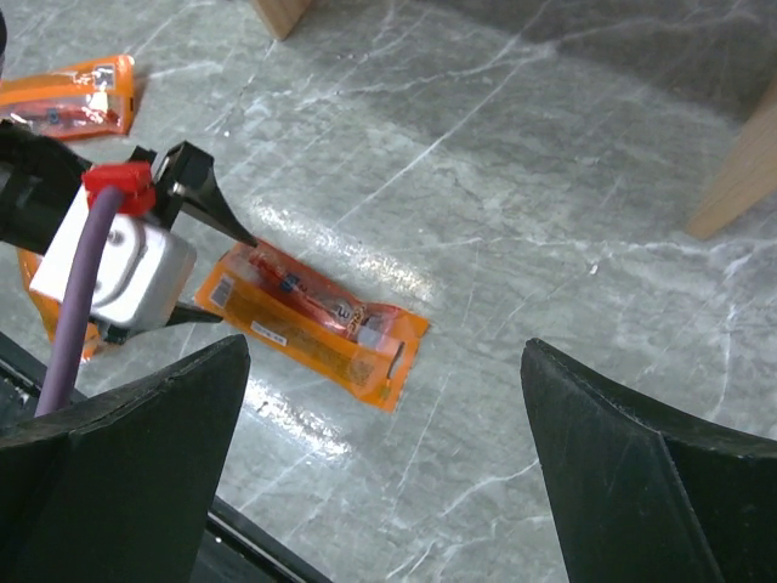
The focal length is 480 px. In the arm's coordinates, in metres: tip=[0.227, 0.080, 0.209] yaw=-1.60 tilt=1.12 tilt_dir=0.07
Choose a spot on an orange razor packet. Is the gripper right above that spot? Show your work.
Orange razor packet: at (362, 345)
Going straight down, the gripper lands at: (451, 379)
Error right in the picture ≈ -0.061 m
Error up in the picture ≈ 0.023 m
Picture right, in the arm's axes = (cos(yaw), sin(yaw)) = (cos(-1.60), sin(-1.60)) = (-0.029, -1.000)
Picture up, in the arm's axes = (-sin(yaw), cos(yaw)) = (1.000, -0.029)
Move = error right × picture right + error up × picture up = -0.061 × (-0.029, -1.000) + 0.023 × (1.000, -0.029) = (0.025, 0.060) m
Goal = tip + move = (0.227, 0.080) + (0.025, 0.060) = (0.252, 0.140) m
Distance to move = √(0.025² + 0.060²) = 0.065 m
Lined up (within 0.02 m)? 0.065 ≥ 0.02, so no
